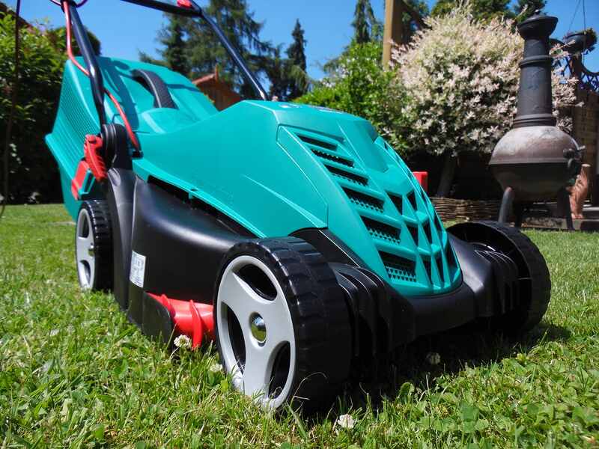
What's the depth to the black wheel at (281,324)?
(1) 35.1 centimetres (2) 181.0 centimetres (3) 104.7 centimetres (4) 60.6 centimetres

4

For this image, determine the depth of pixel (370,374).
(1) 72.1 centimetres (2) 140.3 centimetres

1

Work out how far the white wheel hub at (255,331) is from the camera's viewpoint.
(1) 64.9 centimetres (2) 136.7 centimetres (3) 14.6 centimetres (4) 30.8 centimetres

1

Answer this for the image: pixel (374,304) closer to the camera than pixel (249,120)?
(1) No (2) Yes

2

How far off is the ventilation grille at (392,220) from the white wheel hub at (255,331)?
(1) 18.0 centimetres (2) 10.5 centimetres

1

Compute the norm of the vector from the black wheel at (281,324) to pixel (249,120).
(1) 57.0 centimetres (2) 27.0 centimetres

2

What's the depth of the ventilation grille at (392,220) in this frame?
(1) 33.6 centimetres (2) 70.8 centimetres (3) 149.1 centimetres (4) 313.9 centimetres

2

